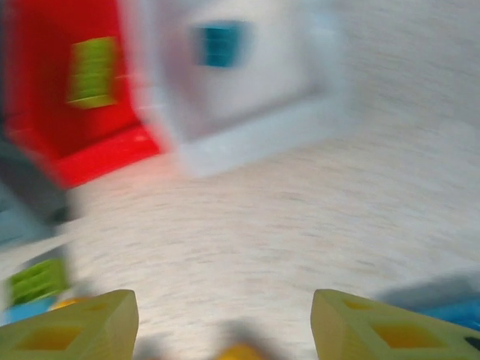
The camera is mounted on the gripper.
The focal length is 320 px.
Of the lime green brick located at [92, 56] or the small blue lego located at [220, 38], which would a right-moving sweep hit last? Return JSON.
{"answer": "the small blue lego"}
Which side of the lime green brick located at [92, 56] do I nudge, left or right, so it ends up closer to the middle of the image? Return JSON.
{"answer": "left"}
